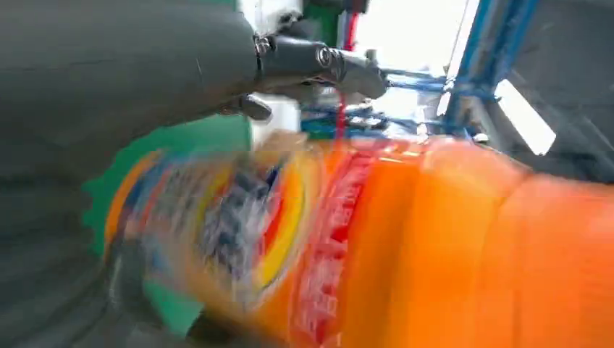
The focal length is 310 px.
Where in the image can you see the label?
(289, 225)

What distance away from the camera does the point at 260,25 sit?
883 millimetres

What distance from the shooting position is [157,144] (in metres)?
0.51
